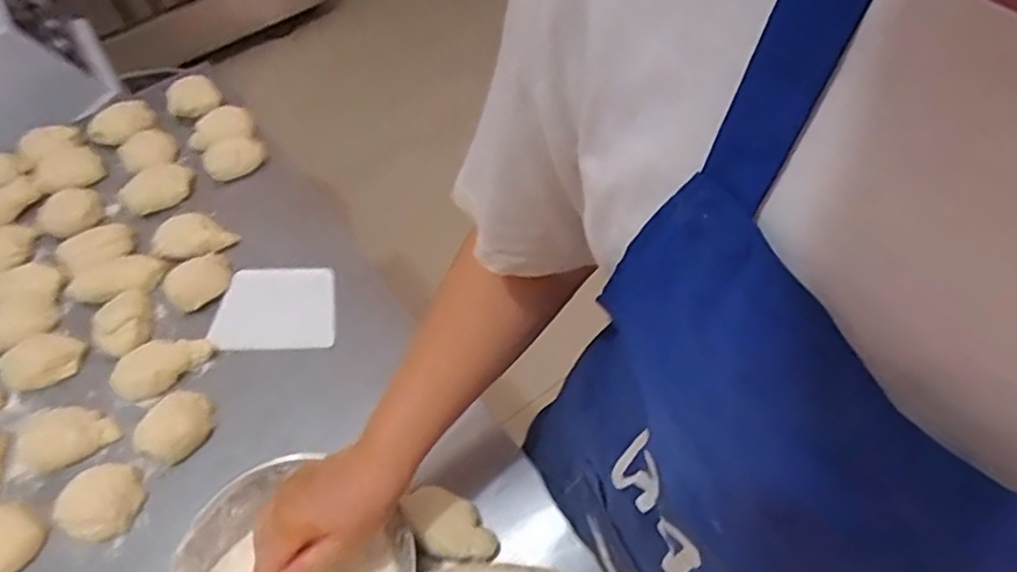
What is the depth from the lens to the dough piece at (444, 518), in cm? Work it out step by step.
Edges: (402, 498), (497, 553)
Physical size across the view ≈ 9.4 cm
Apparent size = √((497 − 402)² + (553 − 498)²) = 110 px
Focal length ≈ 690 px
Depth = focal length × physical size / apparent size = 690 × 9.4 / 110 = 59.0 cm
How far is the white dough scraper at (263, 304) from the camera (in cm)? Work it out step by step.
Edges: (206, 334), (336, 332)
Physical size across the view ≈ 13.9 cm
Apparent size = √((336 − 206)² + (334 − 332)²) = 130 px
Depth = focal length × physical size / apparent size = 690 × 13.9 / 130 = 73.8 cm
